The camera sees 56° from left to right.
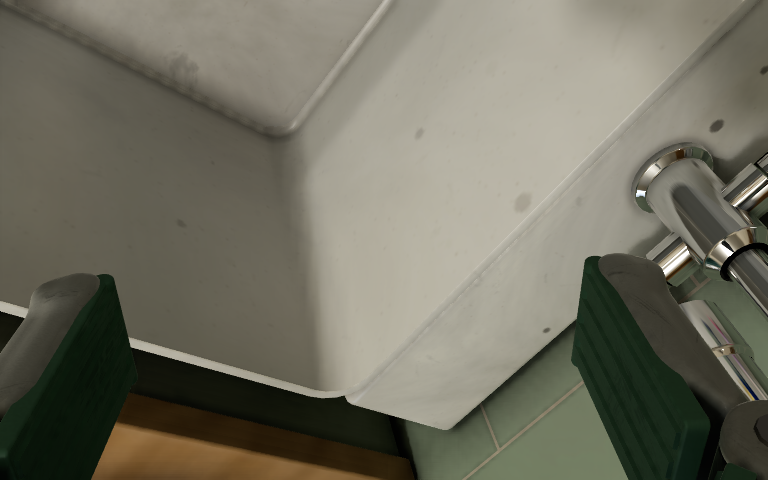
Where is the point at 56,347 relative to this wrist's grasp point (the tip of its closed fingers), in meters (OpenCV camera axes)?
(-0.045, 0.000, -0.023)

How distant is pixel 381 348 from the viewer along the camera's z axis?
1.743ft

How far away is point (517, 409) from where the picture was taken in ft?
1.87

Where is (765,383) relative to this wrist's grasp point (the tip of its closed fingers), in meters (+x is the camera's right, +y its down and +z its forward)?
(0.105, 0.021, 0.053)

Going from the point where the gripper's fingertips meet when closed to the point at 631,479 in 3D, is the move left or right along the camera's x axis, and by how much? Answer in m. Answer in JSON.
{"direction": "right", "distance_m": 0.045}

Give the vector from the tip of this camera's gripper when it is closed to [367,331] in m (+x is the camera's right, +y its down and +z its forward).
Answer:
(-0.007, 0.053, 0.415)

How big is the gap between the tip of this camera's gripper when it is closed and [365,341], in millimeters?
417

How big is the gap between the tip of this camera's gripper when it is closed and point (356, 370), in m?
0.42

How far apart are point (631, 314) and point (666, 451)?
0.078 feet

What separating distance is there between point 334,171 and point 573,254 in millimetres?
250

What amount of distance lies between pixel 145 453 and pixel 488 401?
10.63 inches

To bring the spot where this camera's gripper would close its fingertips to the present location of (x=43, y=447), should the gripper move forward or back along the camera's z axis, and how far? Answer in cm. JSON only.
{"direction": "back", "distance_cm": 3.2}

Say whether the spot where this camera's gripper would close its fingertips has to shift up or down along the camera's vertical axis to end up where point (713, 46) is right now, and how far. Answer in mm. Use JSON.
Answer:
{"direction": "up", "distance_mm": 126}

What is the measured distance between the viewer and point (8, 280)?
421mm

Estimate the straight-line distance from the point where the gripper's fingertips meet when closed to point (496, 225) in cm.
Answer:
35.6

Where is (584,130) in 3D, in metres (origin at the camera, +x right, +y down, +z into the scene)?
(0.125, -0.068, 0.449)

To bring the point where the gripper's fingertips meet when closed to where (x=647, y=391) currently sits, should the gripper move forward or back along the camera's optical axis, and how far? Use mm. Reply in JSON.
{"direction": "back", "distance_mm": 29}

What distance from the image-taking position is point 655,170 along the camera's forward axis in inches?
17.71

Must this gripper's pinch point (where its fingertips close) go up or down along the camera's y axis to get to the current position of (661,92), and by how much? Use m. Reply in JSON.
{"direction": "up", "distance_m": 0.103}

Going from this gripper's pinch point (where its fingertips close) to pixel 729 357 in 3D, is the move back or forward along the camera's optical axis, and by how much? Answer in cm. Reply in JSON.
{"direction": "forward", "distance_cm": 5.8}
